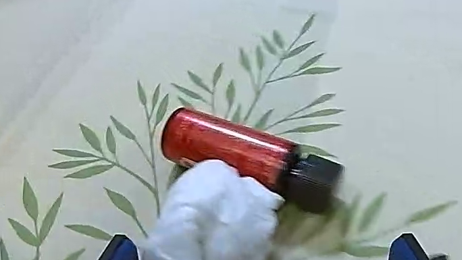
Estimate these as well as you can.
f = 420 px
If you spun the picture half a turn, which of the black cap @ x=313, y=182 or the crumpled white tissue would sit lower in the frame?
A. the black cap
B. the crumpled white tissue
Answer: A.
Someone behind the camera is looking at the black cap @ x=313, y=182. Which way should they turn their head to see the crumpled white tissue, right or left?
A. left
B. right
Answer: A.
When adding a border on one side to centre the black cap @ x=313, y=182, which side gets the border, right or left?
A. right
B. left
Answer: A.
Ranking the objects by how close they appear to the image's bottom edge, closest first, does the crumpled white tissue rank above the black cap @ x=313, y=182?
A. yes
B. no
Answer: A.
If the length of the crumpled white tissue is found by multiplying the length of the black cap @ x=313, y=182 by some factor, would a factor smaller than 1 be wrong?
A. no
B. yes
Answer: B.
Which word should go in the gap of 'in real life, the crumpled white tissue is ___ than the black cap @ x=313, y=182', bigger or smaller?
A. bigger
B. smaller
Answer: A.
